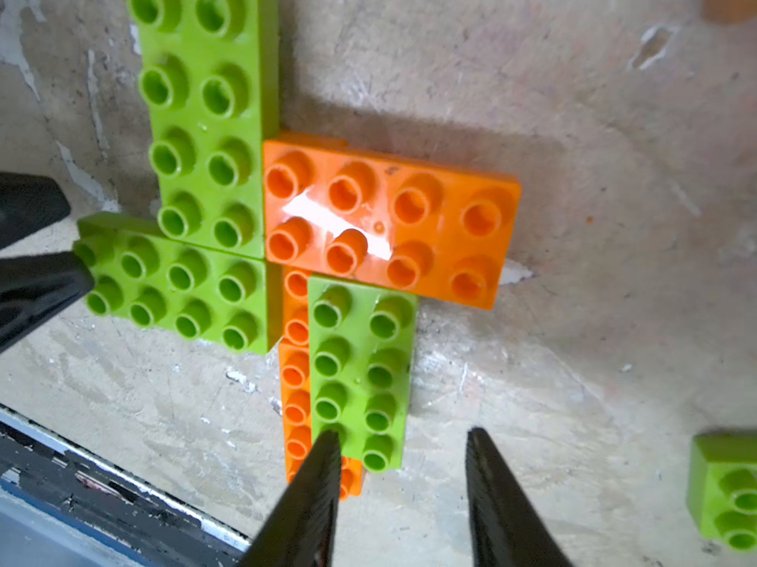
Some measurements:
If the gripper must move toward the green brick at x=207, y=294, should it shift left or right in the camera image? left
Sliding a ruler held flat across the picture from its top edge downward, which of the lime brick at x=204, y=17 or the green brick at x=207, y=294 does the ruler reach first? the lime brick
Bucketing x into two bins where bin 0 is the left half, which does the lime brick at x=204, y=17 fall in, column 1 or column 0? column 0
